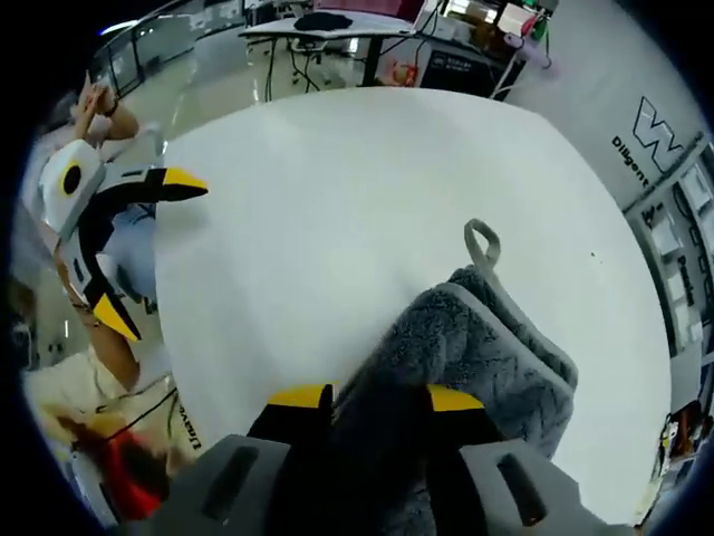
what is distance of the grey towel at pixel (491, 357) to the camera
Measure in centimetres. 11.2 cm
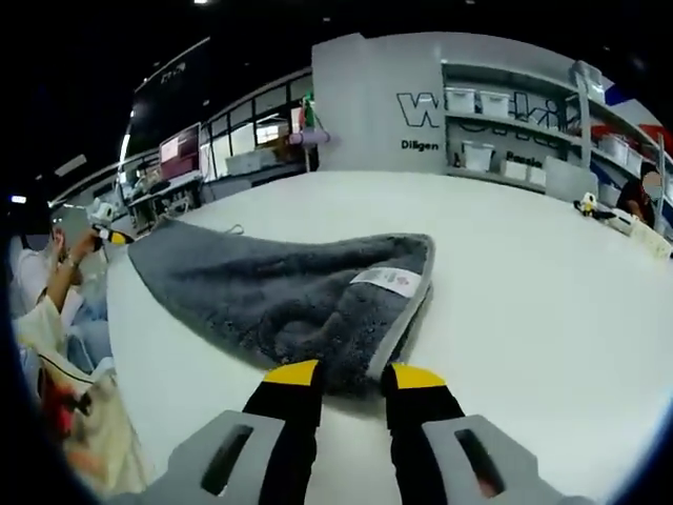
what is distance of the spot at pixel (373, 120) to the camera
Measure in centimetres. 234.3 cm
